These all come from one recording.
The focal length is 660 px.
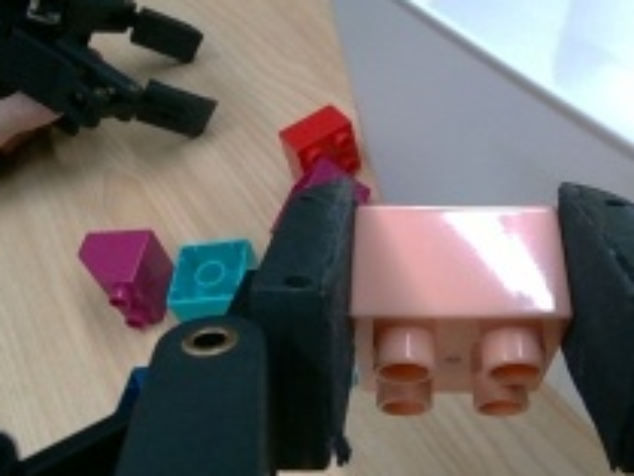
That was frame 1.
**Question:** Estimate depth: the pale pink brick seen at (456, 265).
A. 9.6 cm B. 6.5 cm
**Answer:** A

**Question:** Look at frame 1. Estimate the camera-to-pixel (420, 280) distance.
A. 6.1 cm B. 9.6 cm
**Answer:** B

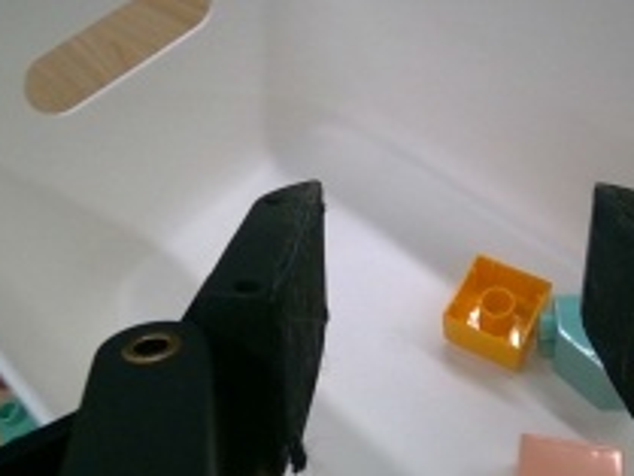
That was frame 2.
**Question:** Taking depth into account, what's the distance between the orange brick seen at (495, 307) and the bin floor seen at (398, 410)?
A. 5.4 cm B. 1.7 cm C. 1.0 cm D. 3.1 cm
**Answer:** A

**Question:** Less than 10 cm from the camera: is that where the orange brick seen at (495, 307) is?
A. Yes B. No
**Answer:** B

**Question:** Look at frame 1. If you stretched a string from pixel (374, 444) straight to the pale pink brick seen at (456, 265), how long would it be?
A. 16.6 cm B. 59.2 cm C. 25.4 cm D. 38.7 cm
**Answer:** A

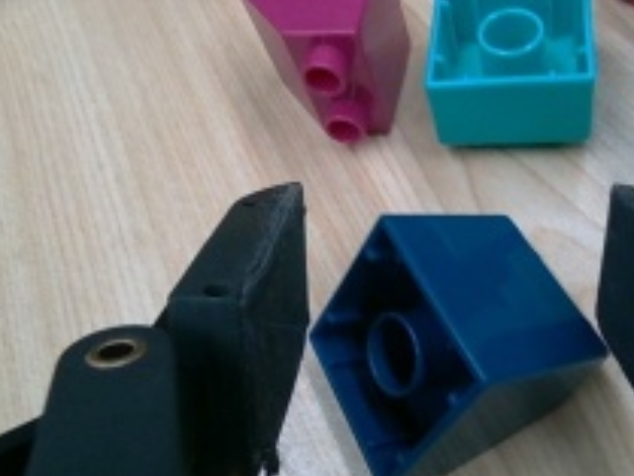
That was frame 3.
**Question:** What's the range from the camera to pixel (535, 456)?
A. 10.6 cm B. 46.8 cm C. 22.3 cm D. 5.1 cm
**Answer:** A

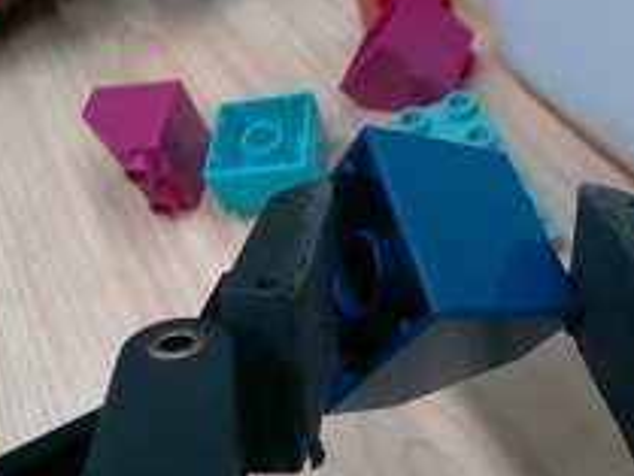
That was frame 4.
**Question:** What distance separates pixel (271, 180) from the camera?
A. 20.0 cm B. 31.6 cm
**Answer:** A

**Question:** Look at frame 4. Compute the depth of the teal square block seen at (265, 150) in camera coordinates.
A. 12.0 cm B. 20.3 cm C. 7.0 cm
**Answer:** B

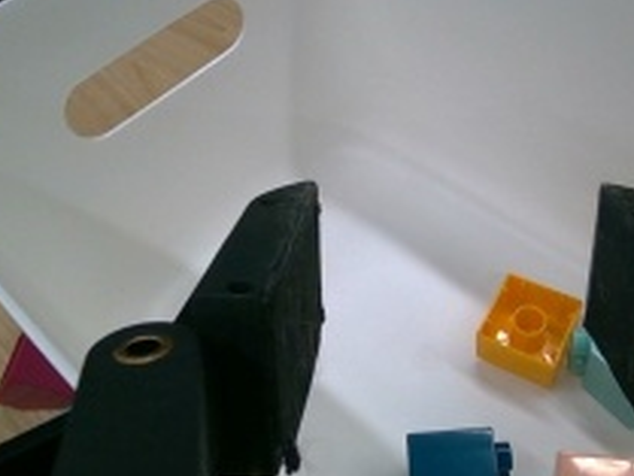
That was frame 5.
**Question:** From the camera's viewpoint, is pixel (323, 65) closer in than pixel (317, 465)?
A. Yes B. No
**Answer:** B

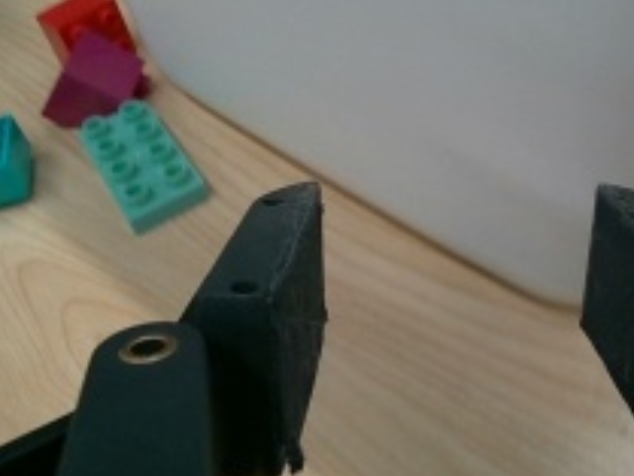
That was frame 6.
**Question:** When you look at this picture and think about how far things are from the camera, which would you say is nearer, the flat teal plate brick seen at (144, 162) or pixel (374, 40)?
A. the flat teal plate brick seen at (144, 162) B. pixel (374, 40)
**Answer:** B

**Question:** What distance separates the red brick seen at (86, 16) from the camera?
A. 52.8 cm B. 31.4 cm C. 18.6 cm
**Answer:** B

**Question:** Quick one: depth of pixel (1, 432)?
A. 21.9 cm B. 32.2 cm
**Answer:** A

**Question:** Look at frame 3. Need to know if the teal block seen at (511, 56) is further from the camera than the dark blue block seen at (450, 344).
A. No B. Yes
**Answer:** B

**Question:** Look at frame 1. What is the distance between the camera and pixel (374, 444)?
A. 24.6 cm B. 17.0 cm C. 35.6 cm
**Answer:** A

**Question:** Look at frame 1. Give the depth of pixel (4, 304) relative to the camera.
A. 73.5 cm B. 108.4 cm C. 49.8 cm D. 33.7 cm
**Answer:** D

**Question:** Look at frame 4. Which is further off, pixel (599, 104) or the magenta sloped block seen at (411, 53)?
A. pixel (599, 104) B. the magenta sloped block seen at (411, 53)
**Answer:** B

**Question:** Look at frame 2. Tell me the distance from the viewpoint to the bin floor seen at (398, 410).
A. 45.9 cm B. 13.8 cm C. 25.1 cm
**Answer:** C

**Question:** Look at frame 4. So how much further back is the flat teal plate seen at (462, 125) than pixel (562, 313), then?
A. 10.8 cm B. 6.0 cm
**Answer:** A

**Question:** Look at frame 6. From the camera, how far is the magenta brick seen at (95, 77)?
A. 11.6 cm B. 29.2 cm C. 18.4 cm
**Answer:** B

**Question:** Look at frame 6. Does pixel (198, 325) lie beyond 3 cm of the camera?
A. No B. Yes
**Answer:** B

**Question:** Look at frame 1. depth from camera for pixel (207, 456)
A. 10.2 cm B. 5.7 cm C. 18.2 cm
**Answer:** B

